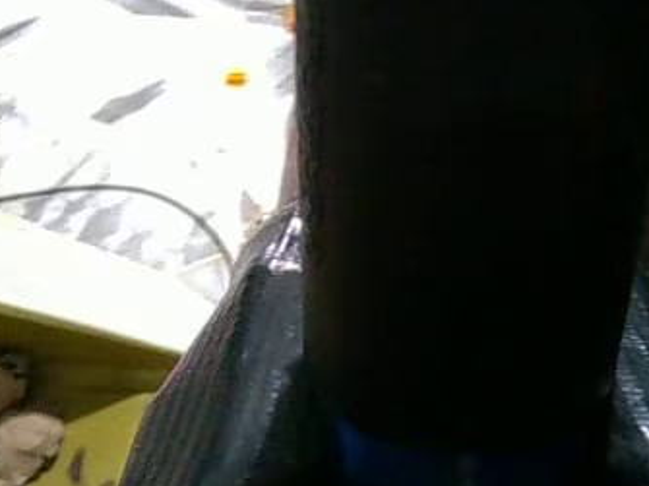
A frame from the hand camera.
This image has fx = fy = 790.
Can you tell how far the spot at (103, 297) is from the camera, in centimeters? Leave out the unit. 101.1
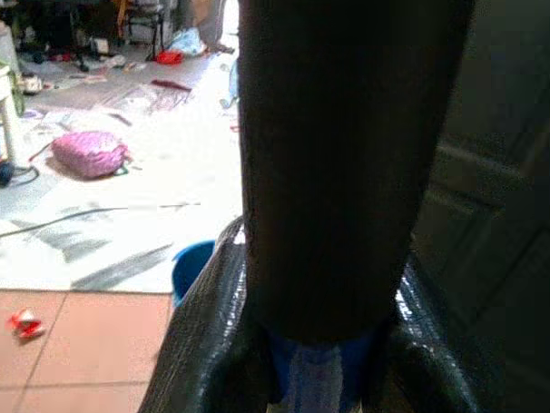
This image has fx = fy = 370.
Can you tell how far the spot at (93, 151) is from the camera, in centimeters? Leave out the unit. 145.3
